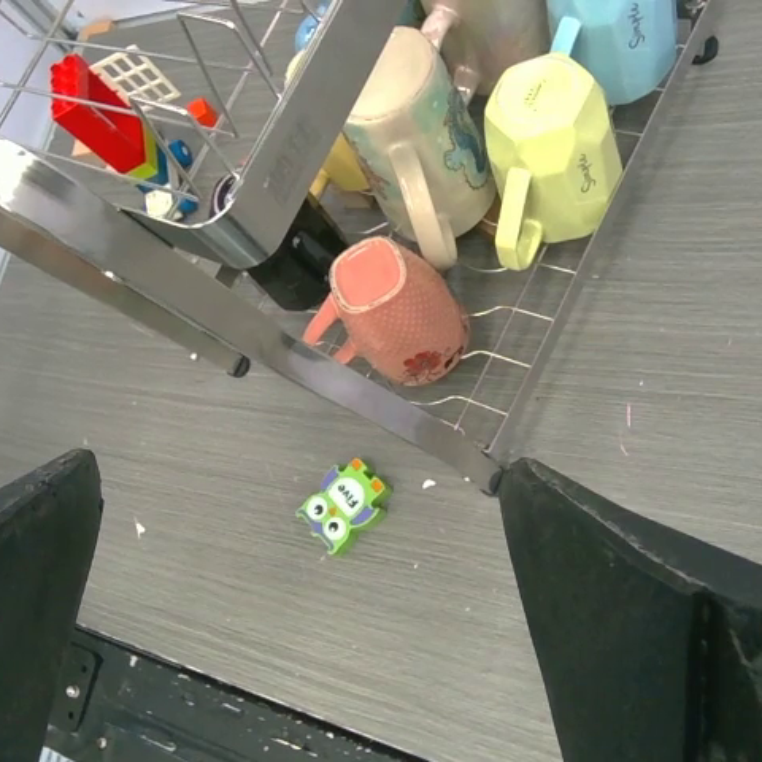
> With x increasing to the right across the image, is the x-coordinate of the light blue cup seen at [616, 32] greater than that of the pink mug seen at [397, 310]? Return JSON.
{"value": "yes"}
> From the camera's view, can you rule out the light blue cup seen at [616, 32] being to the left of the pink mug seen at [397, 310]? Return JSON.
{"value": "yes"}
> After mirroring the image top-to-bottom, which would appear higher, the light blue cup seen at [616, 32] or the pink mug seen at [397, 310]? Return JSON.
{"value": "the pink mug"}
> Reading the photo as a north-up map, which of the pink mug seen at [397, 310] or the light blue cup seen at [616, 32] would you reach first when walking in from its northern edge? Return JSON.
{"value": "the light blue cup"}
